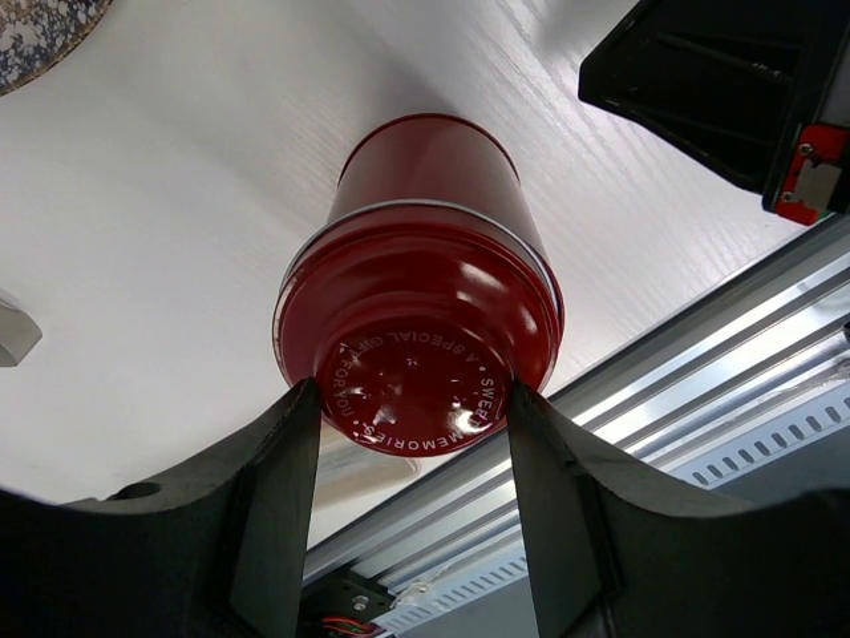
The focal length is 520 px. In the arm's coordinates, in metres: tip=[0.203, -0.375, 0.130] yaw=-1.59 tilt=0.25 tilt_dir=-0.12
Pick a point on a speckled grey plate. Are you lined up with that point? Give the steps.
Speckled grey plate: at (40, 29)
Spot straight below the gripper: (420, 391)
Offset right in the image ≈ -0.138 m
Offset up in the image ≈ 0.078 m
Image right, in the arm's axes = (cos(yaw), sin(yaw)) = (cos(-1.59), sin(-1.59)) = (-0.019, -1.000)
Image up, in the arm's axes = (-sin(yaw), cos(yaw)) = (1.000, -0.019)
Move = offset right × image right + offset up × image up = -0.138 × (-0.019, -1.000) + 0.078 × (1.000, -0.019) = (0.081, 0.137) m
Goal = tip + move = (0.203, -0.375) + (0.081, 0.137) = (0.284, -0.238) m
Length of the move = √(0.081² + 0.137²) = 0.159 m
Lined up (within 0.02 m)? 0.159 ≥ 0.02, so no
